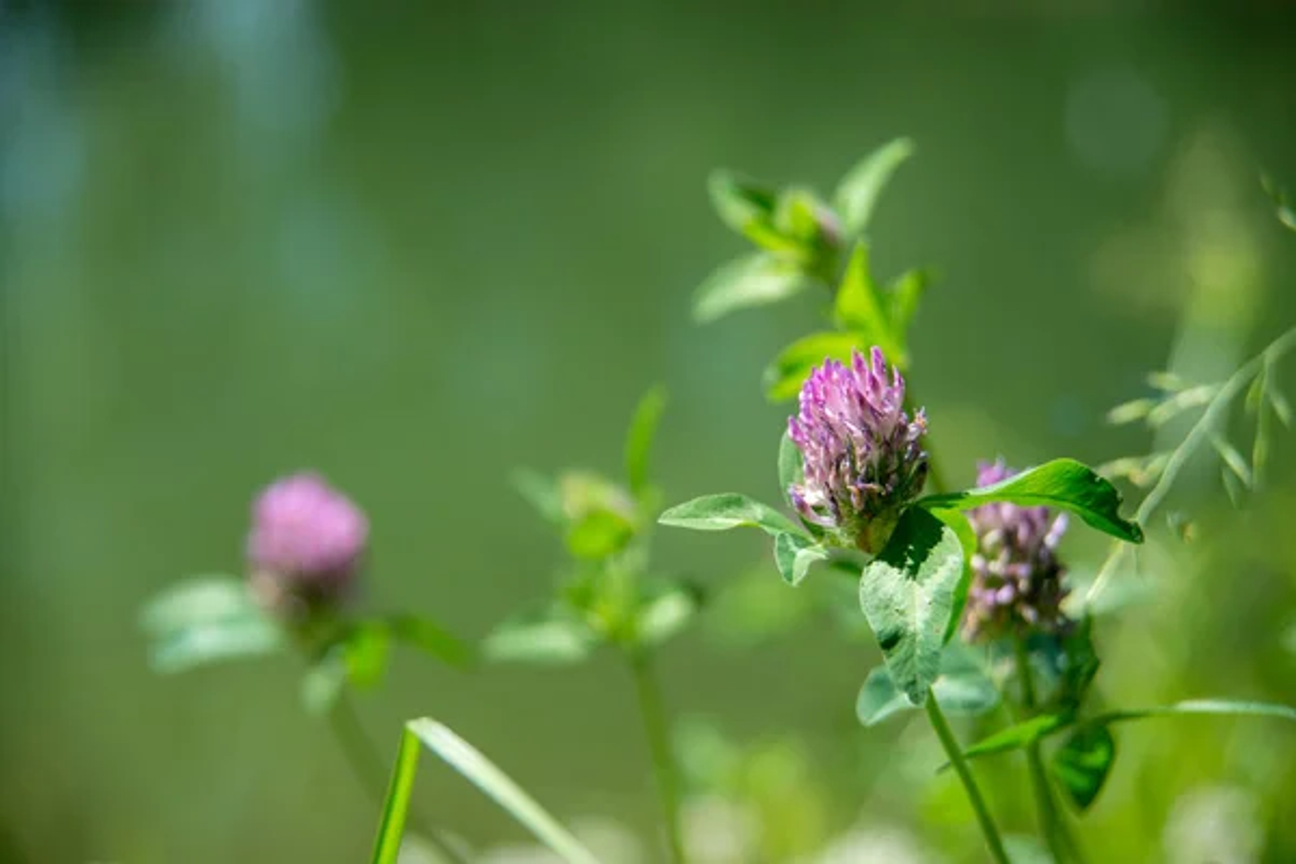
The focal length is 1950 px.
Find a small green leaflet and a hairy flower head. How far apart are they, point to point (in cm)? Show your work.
Small green leaflet: pixel (1053, 493), depth ~ 24.3 cm
Hairy flower head: pixel (858, 450), depth ~ 25.0 cm
Difference in the image plane ~ 2.4 cm
Depth difference = 25.0 - 24.3 = 0.7 cm
Total distance = sqrt(difference in the image plane**2 + depth difference**2) = sqrt(2.4**2 + 0.7**2) = 2.5 cm
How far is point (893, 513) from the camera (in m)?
0.253
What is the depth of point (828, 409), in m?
0.254
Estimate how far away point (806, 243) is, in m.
0.322
